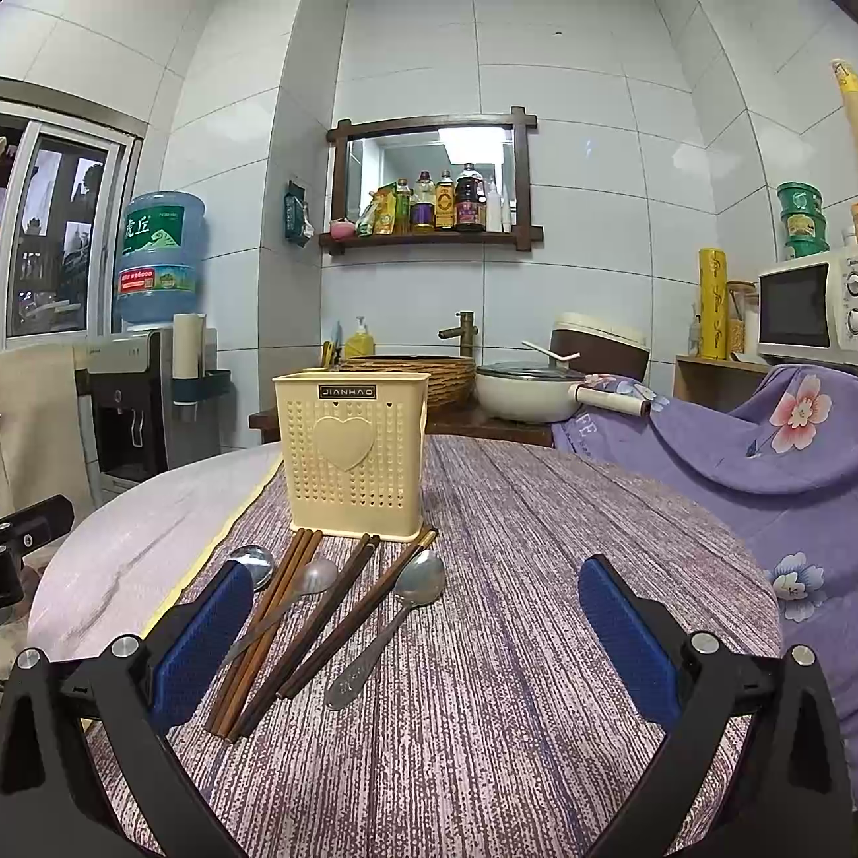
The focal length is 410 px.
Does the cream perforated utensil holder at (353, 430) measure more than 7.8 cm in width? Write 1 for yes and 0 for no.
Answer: 1
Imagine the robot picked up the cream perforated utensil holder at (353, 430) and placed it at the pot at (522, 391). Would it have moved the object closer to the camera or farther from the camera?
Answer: Farther
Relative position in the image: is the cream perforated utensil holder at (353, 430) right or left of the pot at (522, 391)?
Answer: Left
